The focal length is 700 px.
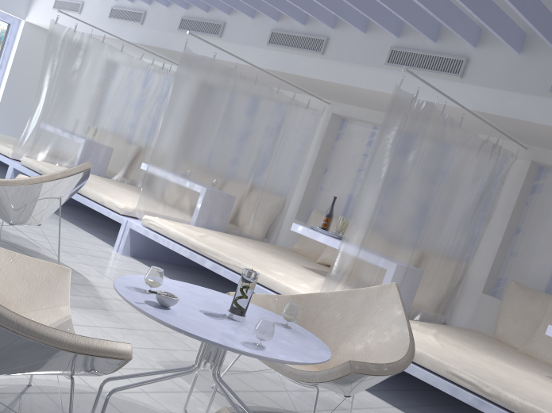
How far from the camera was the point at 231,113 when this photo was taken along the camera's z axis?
6.50m

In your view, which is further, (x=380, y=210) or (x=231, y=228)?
(x=231, y=228)

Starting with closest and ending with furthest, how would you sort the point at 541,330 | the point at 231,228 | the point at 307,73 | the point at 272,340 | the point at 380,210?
the point at 272,340
the point at 380,210
the point at 541,330
the point at 307,73
the point at 231,228

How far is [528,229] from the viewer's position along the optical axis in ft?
19.9

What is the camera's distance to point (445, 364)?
395 centimetres

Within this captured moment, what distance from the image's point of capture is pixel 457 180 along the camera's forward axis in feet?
17.5

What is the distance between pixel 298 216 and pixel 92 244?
7.71ft

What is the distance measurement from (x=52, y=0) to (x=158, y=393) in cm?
791

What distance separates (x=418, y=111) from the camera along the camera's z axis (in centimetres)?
472

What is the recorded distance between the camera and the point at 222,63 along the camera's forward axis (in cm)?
737

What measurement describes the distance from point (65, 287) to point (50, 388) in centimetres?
41

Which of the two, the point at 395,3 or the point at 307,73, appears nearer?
the point at 395,3

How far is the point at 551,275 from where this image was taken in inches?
231

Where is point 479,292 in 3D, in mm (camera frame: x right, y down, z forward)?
(1722, 729, 6017)

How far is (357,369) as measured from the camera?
9.27ft

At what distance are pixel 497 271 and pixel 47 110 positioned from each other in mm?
4911

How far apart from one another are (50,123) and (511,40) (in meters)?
4.92

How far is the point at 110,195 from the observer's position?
21.3ft

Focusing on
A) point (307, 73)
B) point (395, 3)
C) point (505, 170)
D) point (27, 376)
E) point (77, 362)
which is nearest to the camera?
point (77, 362)

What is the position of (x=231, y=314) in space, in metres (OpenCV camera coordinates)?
(-0.16, 0.39, 2.52)

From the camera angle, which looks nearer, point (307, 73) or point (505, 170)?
point (505, 170)

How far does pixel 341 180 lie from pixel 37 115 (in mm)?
3335

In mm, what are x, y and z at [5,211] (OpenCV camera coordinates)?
(-1724, 30, 4439)
